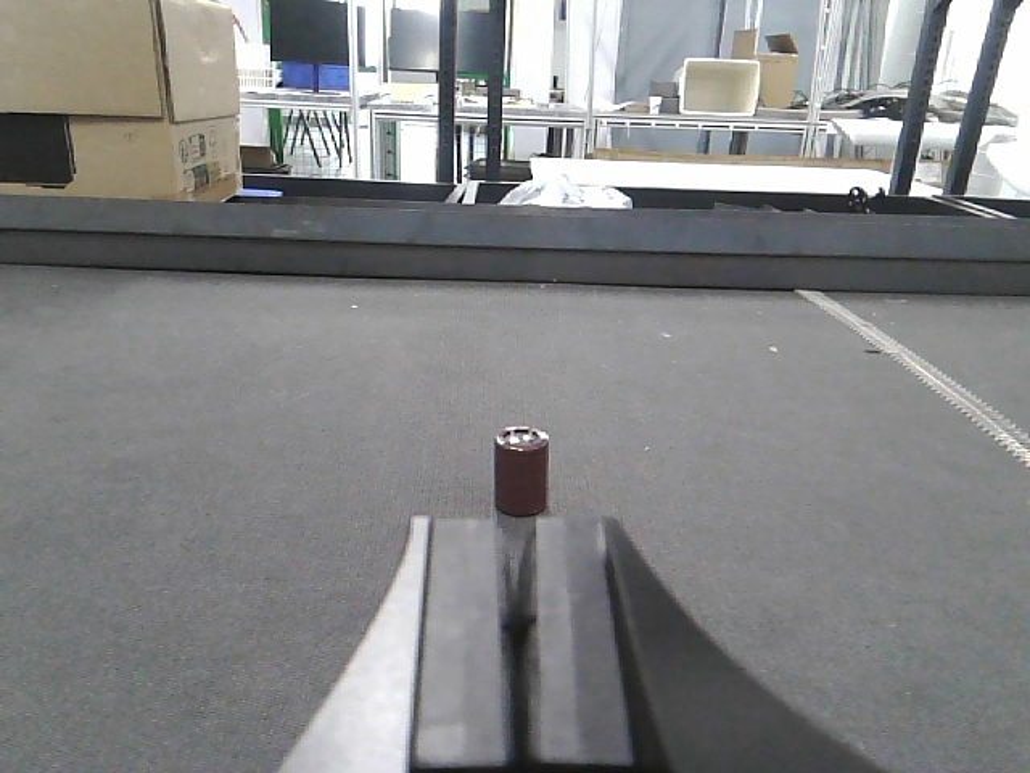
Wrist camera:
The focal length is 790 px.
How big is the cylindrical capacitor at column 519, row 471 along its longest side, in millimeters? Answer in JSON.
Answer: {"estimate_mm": 49}
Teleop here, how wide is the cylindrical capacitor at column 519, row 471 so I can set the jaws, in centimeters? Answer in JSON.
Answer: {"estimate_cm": 2.9}
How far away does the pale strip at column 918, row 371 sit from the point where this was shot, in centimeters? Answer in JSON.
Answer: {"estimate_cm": 67.3}
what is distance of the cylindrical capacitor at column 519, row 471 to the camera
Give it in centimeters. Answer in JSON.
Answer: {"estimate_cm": 43.3}
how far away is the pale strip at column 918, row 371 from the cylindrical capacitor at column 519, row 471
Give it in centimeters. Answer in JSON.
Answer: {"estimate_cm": 41.9}
